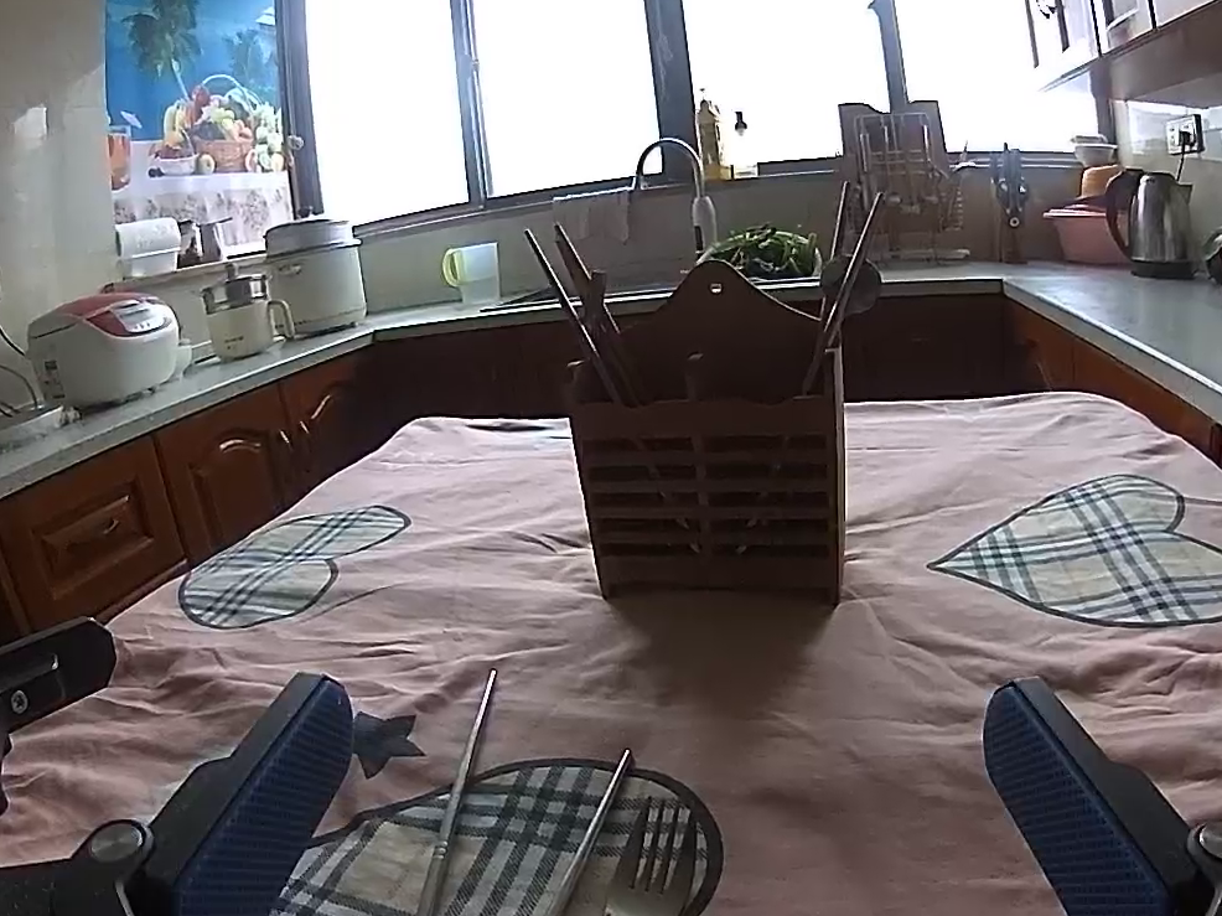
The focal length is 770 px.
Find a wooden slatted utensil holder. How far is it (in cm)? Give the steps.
Location: (712, 484)
Edge pixels: (704, 263), (707, 588)
Apparent size = √((707 - 704)² + (588 - 263)²) = 325 px
True size ≈ 19.1 cm
Depth = focal length × true size / apparent size = 770 × 19.1 / 325 = 45.3 cm
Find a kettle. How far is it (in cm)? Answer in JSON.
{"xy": [1153, 243], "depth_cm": 130.5}
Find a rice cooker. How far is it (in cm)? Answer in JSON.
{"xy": [99, 350], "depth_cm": 113.4}
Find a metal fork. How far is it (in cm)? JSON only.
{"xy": [650, 886], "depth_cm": 23.4}
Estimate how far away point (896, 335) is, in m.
1.484
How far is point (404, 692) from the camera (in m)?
0.355
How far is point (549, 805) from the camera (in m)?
0.278
